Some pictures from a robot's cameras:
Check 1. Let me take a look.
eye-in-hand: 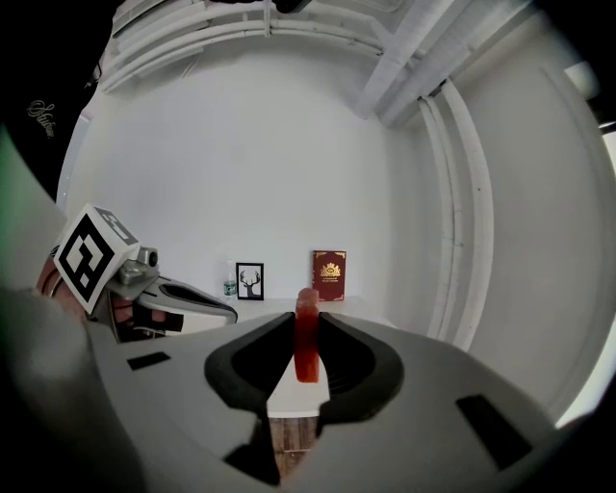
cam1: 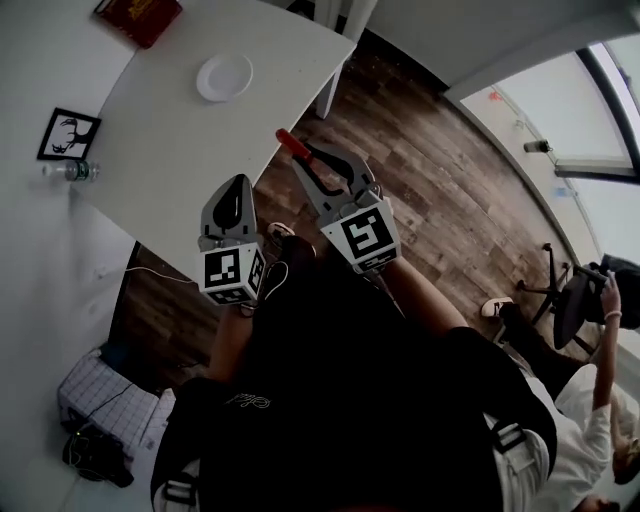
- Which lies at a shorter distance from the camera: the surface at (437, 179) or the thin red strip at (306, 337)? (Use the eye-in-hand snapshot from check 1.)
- The thin red strip at (306, 337).
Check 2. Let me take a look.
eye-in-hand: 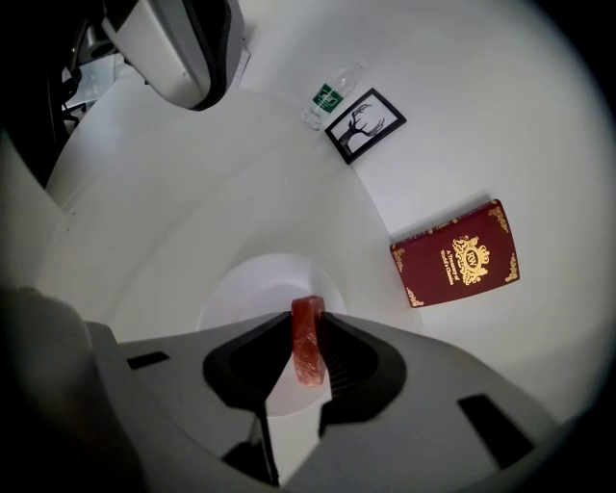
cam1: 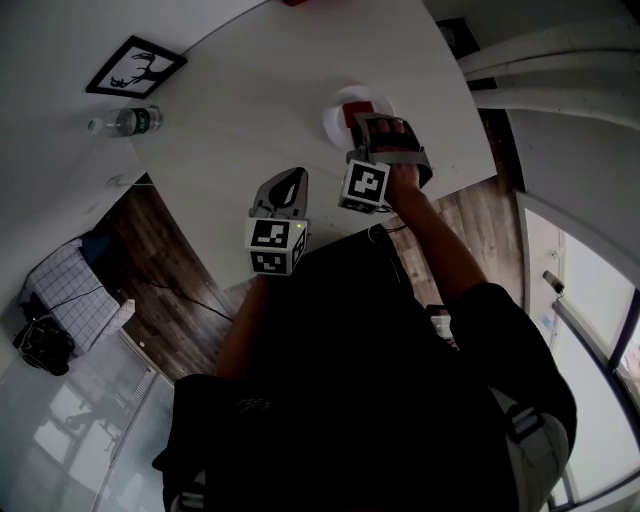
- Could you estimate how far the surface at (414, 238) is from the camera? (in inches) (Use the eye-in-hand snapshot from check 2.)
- 11.6 inches.
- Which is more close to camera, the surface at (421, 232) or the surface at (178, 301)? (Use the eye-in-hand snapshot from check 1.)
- The surface at (178, 301).
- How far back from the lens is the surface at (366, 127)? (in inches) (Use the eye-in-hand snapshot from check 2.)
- 12.6 inches.
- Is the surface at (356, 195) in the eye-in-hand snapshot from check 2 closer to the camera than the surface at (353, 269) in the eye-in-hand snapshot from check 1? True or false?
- True.
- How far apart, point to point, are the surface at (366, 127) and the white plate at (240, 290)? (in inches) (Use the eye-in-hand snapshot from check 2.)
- 18.4 inches.
